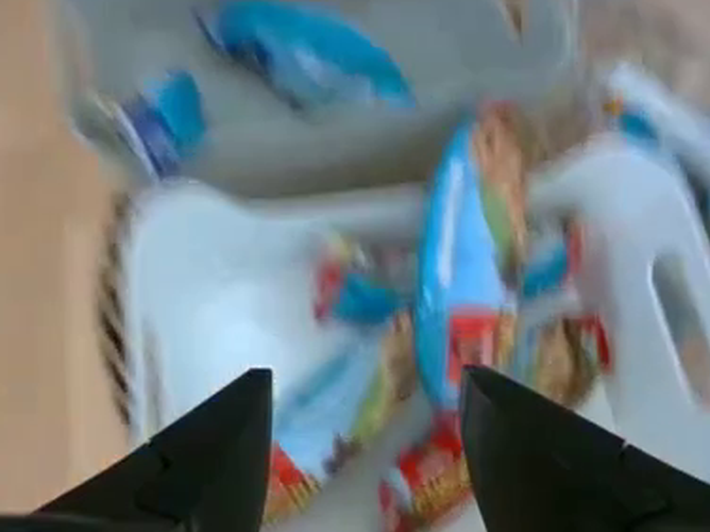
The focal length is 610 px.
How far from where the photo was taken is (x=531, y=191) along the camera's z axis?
25.0cm

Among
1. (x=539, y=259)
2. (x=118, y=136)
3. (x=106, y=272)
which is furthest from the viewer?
(x=106, y=272)

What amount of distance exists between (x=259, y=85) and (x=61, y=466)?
0.702ft

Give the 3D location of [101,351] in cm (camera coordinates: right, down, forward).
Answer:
(-11.9, 4.0, 27.8)

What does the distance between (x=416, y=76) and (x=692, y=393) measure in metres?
0.207

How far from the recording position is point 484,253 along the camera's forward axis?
9.24 inches

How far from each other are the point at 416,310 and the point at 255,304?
0.263 feet

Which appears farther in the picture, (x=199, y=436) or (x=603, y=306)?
(x=603, y=306)

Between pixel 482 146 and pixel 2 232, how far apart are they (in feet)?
0.770

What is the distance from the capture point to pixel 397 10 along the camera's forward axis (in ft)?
1.120

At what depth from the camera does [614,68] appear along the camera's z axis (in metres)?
0.323

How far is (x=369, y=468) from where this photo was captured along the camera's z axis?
0.812 ft

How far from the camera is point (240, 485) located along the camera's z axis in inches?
2.44

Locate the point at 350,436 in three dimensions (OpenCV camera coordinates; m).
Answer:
(-0.002, 0.065, 0.232)

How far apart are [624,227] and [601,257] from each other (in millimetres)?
19

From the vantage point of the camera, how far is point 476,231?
0.771 feet

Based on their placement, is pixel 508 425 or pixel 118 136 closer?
pixel 508 425

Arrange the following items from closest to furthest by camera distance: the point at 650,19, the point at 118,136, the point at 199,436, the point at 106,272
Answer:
the point at 199,436
the point at 118,136
the point at 106,272
the point at 650,19

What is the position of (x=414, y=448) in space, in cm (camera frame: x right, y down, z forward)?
(2.3, 7.2, 24.0)

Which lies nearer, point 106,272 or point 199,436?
point 199,436

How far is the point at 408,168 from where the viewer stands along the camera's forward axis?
0.881 ft

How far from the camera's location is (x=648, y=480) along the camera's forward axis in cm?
6.5

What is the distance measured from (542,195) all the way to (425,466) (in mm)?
118
